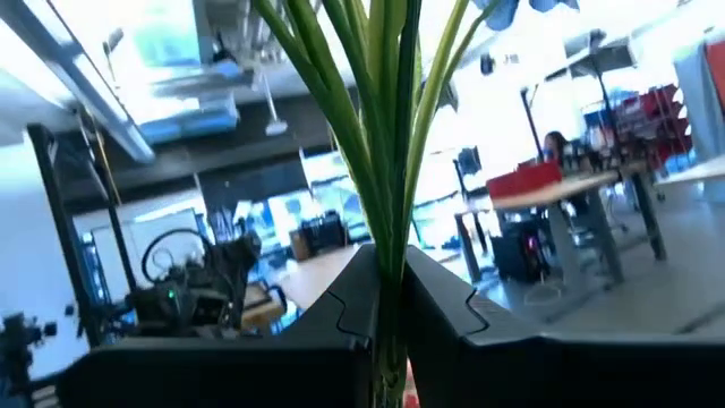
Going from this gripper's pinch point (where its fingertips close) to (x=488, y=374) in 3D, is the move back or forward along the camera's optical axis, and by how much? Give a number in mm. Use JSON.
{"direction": "back", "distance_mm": 58}

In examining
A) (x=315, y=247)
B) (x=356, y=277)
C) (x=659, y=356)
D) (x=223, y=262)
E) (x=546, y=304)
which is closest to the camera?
(x=659, y=356)

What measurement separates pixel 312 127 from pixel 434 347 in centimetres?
460.7

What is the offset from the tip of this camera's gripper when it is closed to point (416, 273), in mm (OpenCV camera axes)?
(2, -2, -23)

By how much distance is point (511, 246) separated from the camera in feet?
11.262

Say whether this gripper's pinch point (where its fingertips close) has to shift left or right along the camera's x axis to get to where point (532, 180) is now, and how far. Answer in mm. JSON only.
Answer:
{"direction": "right", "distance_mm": 1374}

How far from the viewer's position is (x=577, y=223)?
3.001 m

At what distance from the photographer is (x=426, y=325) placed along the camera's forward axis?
0.078m

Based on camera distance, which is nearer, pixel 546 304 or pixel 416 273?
pixel 416 273

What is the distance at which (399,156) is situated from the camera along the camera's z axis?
9.2cm

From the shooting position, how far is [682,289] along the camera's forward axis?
2.364 m

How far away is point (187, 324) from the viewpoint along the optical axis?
20.05 inches

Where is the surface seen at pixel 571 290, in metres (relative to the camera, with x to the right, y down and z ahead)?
(1.662, 0.709, 2.873)

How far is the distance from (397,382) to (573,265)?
125.22 inches

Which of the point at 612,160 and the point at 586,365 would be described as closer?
the point at 586,365

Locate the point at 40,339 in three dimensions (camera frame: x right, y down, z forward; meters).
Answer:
(-1.405, 0.610, 1.597)

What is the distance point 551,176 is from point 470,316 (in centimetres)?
324.6

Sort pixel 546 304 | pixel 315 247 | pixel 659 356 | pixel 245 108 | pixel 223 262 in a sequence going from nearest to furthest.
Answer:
1. pixel 659 356
2. pixel 223 262
3. pixel 546 304
4. pixel 315 247
5. pixel 245 108

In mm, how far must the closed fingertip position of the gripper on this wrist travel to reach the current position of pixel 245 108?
4766

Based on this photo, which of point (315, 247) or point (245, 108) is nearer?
point (315, 247)

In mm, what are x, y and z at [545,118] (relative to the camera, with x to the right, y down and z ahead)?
(2006, -891, 3963)

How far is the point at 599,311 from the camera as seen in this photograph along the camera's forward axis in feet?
7.944

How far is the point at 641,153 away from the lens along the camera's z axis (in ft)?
10.138

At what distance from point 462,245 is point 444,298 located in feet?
12.678

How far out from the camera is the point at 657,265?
2.840m

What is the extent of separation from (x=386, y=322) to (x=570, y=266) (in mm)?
3181
